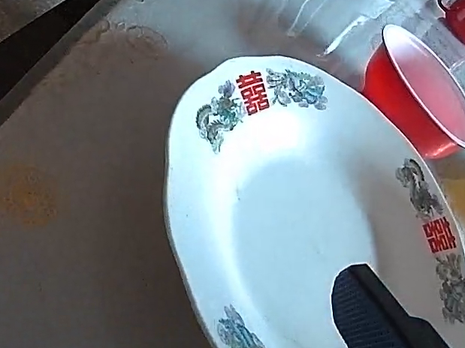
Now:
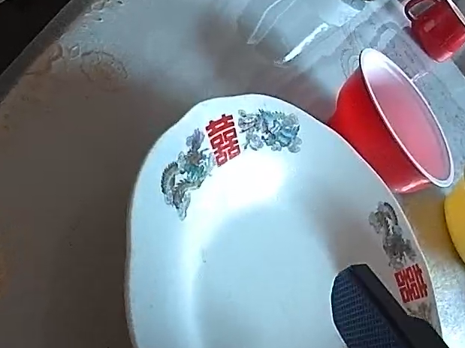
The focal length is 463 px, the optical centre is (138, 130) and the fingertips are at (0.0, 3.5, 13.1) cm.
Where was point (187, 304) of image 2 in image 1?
[222, 226]
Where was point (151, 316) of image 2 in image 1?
[187, 226]
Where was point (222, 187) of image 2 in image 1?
[254, 134]
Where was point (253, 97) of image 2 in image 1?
[279, 58]
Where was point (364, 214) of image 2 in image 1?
[392, 170]
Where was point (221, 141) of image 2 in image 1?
[250, 93]
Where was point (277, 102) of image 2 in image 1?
[302, 64]
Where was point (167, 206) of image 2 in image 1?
[201, 140]
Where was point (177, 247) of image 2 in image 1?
[212, 176]
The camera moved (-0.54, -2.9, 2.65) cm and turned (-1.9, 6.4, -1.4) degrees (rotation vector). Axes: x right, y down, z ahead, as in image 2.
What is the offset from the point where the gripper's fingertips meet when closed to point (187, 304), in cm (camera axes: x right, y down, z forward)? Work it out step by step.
Same point in image 1: (222, 226)
Lens distortion: noticeable, but triangulation still works here
Corrected for the turn = (222, 226) rotated by (1.9, -6.4, 1.4) degrees = (167, 210)
Shift in y = 210 − 304 = -94 px
Pixels from centre = 210 − 130 = 80 px
Depth = (focal length × move down − pixels from centre × move ahead) ÷ shift = (463 × (-2.9) − 80 × 2.65) ÷ (-94) = (-1342.7 − 212) ÷ (-94) = -1554.7 ÷ (-94) = 16.5 cm
Right of the camera ≈ 1.8 cm
Down from the camera ≈ 6.6 cm
From the fingertips = (right, down, depth) − fingertips = (1.8, 6.6, 16.5) − (0.0, 3.5, 13.1) = (1.8, 3.1, 3.4) cm
Between the fingers? no
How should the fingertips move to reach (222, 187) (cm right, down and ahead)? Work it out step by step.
Same point in image 1: (254, 134)
Lens distortion: small
Corrected for the turn = (254, 134) rotated by (1.9, -6.4, 1.4) degrees = (200, 121)
Shift in y = 121 − 187 = -66 px
Pixels from centre = 121 − 130 = -9 px
Depth = (focal length × move down − pixels from centre × move ahead) ÷ shift = (463 × (-2.9) − (-9) × 2.65) ÷ (-66) = (-1342.7 − (-23.85)) ÷ (-66) = -1318.85 ÷ (-66) = 20.0 cm
Right of the camera = (x − centre x) × depth ÷ focal length = (222 − 138) × 20.0 ÷ 463 = 3.6 cm
Down from the camera = (y − centre y) × depth ÷ focal length = (187 − 130) × 20.0 ÷ 463 = 2.5 cm
From the fingertips = (right, down, depth) − fingertips = (3.6, 2.5, 20.0) − (0.0, 3.5, 13.1) = (3.6, -1.0, 6.9) cm
Between the fingers? no
